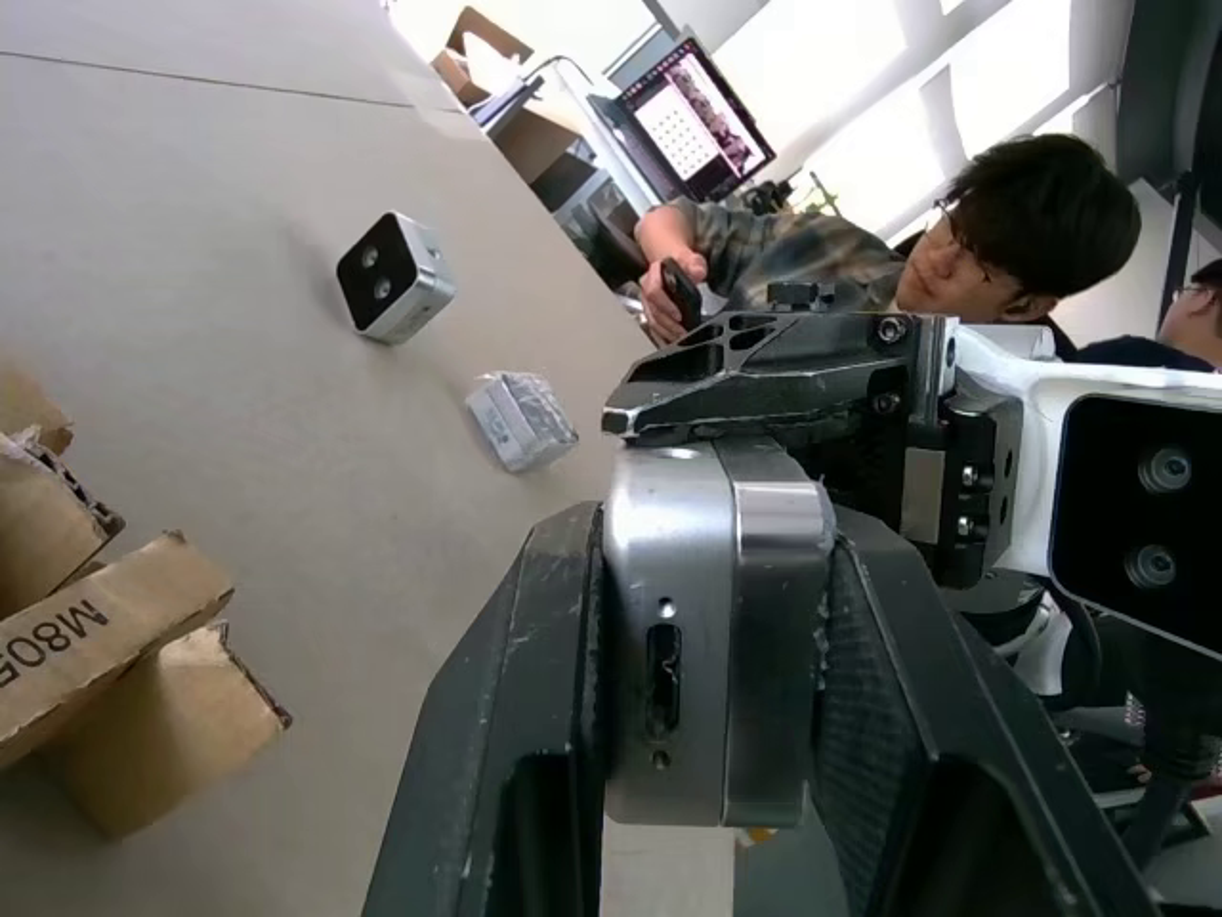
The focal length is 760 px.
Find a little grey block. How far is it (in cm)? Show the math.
Position in the image: (520, 421)
Edge pixels: (495, 371), (544, 464)
Apparent span = sqrt((544 - 495)**2 + (464 - 371)**2) = 105 px
True span ~ 4.7 cm
Distance from the camera = focal length * true span / apparent span = 760 * 4.7 / 105 = 34.0 cm
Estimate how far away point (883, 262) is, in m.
1.034
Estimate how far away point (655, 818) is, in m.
0.079
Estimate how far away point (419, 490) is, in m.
0.280
